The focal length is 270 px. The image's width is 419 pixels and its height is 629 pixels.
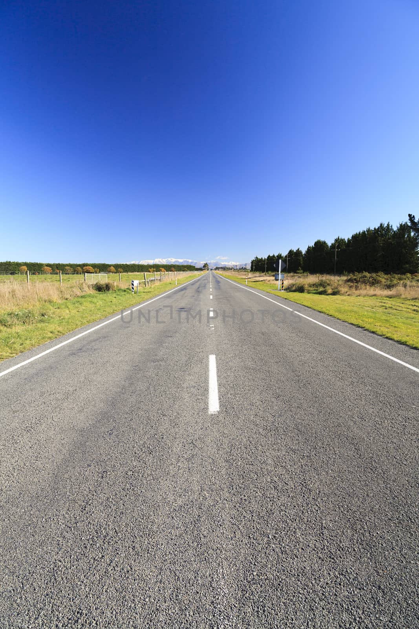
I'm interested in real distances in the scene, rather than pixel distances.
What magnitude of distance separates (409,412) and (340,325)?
21.2 feet

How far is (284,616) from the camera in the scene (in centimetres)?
152

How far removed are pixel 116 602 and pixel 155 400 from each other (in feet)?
8.25

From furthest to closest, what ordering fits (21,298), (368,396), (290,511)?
(21,298), (368,396), (290,511)

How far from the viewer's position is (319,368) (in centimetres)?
532

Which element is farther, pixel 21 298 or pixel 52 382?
pixel 21 298

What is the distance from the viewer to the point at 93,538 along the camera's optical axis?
197 centimetres

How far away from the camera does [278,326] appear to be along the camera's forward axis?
933 centimetres

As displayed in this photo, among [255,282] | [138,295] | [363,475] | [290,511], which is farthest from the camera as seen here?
[255,282]

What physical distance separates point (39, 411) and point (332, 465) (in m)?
3.81

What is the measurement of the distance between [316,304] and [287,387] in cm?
1236

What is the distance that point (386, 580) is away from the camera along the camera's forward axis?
5.54 feet

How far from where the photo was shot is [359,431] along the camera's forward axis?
3283mm

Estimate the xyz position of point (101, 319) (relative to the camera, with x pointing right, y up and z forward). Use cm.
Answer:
(-449, -20, 1119)

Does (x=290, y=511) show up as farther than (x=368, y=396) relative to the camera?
No

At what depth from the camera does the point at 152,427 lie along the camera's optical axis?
3375 mm

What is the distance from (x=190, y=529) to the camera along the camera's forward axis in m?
2.02

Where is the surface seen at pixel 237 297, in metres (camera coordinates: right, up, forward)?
(2.11, 1.28, 20.16)

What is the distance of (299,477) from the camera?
2.52 m

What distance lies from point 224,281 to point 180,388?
45.7m

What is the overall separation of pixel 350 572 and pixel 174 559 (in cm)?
114

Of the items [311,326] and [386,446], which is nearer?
[386,446]

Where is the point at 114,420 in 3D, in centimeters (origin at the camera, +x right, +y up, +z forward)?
(-126, -139, 355)
